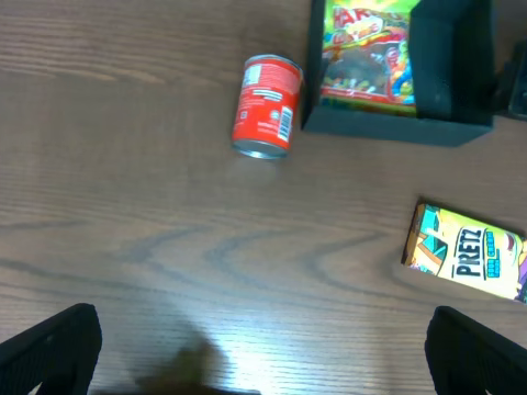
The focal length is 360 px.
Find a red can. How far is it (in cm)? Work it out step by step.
Location: (271, 86)
Edge pixels: (239, 101), (295, 111)
Size in the image = √((295 − 239)² + (111 − 101)²) = 57 px
Actual size ≈ 6.4 cm
Depth = focal length × actual size / size in the image = 360 × 6.4 / 57 = 40.4 cm
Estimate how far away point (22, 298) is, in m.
0.417
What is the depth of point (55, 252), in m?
0.425
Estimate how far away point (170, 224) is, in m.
0.436
